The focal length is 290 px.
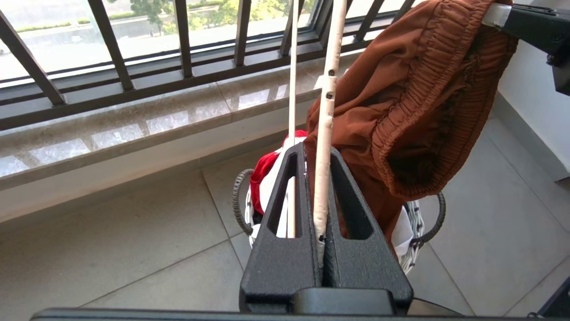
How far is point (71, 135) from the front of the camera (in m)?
0.617

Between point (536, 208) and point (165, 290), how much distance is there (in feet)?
4.746

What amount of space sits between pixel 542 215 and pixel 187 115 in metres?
1.434

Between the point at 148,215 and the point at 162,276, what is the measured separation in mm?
179

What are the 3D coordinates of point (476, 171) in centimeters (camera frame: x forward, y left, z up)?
(120.3, -80.0, -3.0)

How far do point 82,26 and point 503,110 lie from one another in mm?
1619

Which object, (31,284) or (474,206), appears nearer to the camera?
(31,284)

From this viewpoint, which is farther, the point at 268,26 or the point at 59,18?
the point at 268,26

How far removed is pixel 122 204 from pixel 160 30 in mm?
513

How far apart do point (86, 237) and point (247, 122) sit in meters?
0.539

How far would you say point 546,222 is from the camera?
1.182 metres

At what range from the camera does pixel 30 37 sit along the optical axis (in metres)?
0.465

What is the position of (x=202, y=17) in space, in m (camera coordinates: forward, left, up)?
(0.590, 0.170, 0.302)

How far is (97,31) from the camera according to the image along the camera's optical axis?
0.513 metres

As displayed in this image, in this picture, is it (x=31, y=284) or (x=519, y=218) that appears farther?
(x=519, y=218)

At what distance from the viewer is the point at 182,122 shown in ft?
2.267

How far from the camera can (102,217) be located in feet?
2.644

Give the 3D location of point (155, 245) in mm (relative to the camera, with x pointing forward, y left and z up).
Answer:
(815, 369, -228)

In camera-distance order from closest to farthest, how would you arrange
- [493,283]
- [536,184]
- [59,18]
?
[59,18], [493,283], [536,184]

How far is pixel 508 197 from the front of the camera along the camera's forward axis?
3.895 ft

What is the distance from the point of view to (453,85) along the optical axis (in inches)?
12.18

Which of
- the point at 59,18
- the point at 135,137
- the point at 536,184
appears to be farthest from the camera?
the point at 536,184

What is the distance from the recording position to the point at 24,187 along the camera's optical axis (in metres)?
0.628
